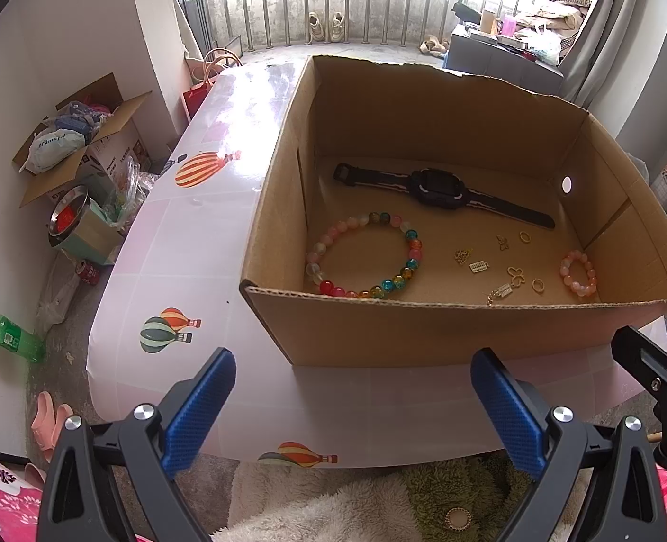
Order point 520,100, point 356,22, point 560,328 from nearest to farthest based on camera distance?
point 560,328, point 520,100, point 356,22

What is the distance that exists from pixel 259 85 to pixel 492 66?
1057 mm

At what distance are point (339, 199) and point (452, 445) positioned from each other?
20.2 cm

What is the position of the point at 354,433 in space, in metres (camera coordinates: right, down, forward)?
(0.011, 0.094, 0.150)

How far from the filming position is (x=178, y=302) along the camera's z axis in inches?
7.66

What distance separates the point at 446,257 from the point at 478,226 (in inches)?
1.89

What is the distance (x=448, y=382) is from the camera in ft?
0.532

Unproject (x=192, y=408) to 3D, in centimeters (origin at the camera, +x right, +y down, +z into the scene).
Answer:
(-4.4, 4.2, 7.5)

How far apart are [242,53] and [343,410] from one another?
2.255m

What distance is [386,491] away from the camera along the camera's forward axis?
152 millimetres

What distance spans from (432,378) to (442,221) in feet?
0.419

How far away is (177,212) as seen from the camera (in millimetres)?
240

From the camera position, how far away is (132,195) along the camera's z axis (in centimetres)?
67.0

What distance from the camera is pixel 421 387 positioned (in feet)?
0.531

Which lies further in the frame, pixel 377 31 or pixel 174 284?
pixel 377 31

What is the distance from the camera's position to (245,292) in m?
0.084

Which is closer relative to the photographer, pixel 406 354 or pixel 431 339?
pixel 431 339

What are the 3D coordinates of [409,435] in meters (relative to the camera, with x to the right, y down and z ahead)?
(0.043, 0.097, 0.148)

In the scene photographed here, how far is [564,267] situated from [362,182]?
0.643ft

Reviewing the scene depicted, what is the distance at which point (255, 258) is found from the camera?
8.9 centimetres

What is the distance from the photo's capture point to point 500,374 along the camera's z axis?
0.084 metres

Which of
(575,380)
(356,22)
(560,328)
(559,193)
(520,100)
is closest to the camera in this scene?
(560,328)
